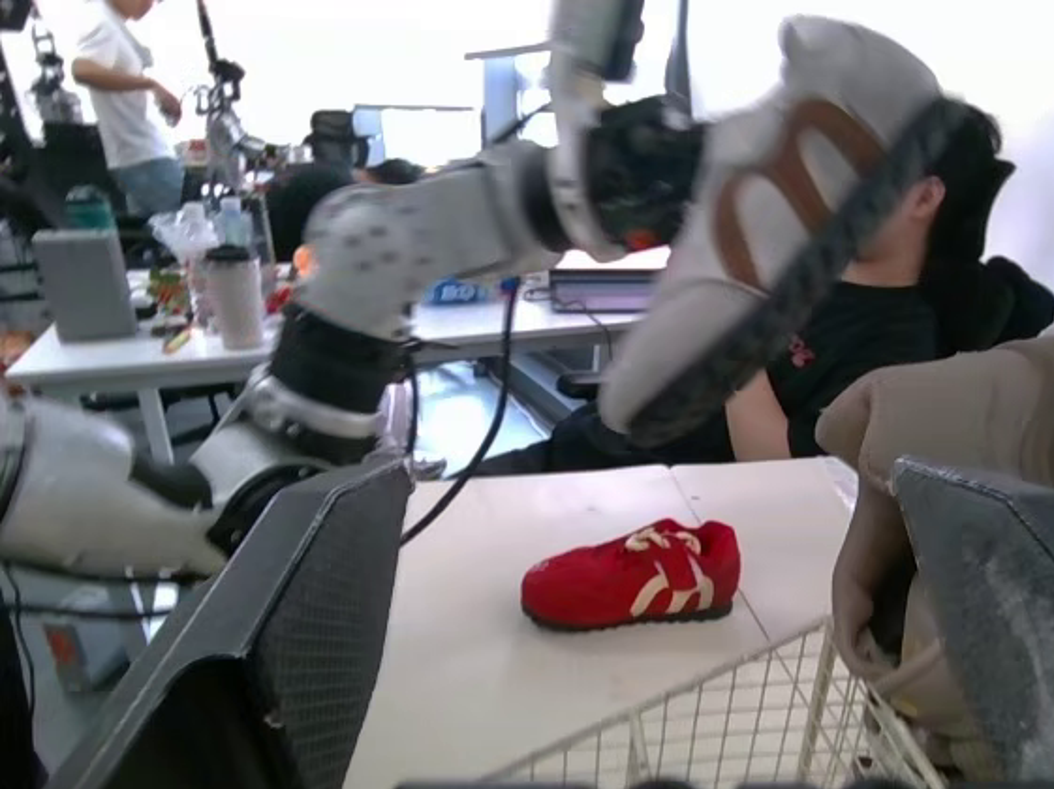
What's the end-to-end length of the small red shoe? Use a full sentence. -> The true length of the small red shoe, not its pixel size, is 16cm.
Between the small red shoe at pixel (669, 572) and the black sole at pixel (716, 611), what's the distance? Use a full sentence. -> The segment joining the small red shoe at pixel (669, 572) and the black sole at pixel (716, 611) has a length of 6cm.
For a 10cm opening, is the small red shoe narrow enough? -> Yes.
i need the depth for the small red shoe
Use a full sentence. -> The distance between the lens and the small red shoe is 51cm.
